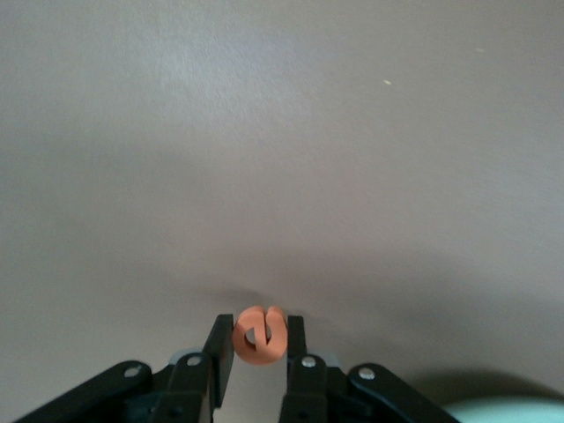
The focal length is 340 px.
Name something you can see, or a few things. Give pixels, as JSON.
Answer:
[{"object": "green plate", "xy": [515, 412]}]

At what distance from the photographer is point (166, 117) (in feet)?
0.586

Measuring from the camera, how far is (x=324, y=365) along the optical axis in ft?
0.381

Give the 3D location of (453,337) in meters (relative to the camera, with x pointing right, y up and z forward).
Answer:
(0.088, -0.065, 0.176)

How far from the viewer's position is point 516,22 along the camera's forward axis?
161 mm

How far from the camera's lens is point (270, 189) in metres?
0.177

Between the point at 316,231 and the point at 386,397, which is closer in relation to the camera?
the point at 386,397

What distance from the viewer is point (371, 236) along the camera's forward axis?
0.175 m

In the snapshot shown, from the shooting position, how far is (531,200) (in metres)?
0.167

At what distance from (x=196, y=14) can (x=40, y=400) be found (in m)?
0.236

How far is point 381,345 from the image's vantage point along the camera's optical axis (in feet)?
0.590

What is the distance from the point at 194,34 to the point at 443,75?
0.127 metres

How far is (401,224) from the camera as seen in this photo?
0.569 feet

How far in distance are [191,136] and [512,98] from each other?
0.161 meters

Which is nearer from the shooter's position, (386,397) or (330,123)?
(386,397)

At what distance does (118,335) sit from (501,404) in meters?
0.204

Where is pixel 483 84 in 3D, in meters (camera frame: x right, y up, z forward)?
(0.097, 0.063, 0.164)

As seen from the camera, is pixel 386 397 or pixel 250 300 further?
pixel 250 300
